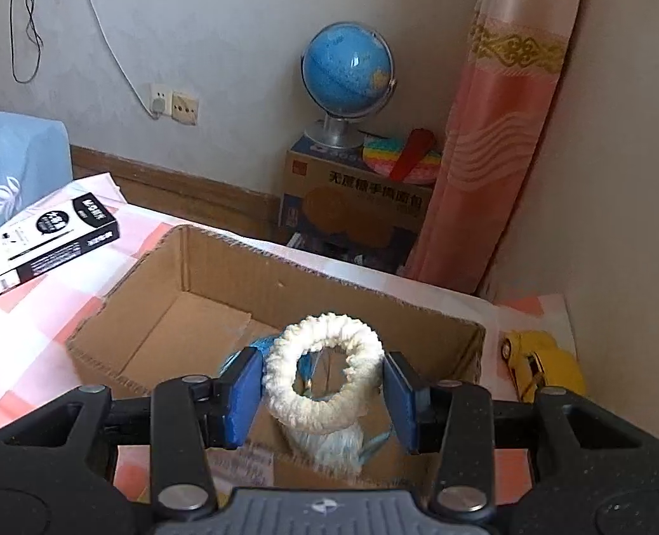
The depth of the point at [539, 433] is 8.0 cm.
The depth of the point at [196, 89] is 124.0 cm.
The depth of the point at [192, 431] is 7.8 cm.
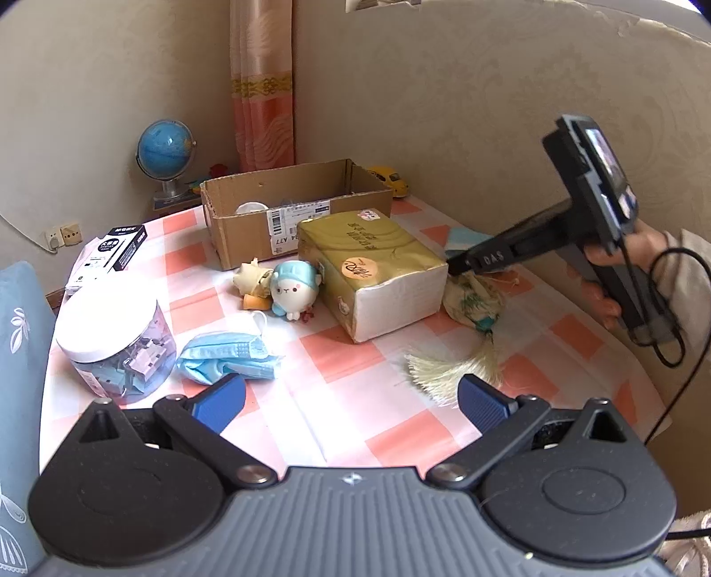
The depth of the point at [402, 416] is 23.1 cm.
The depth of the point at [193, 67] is 89.8 cm.
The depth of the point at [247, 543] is 4.1 cm.
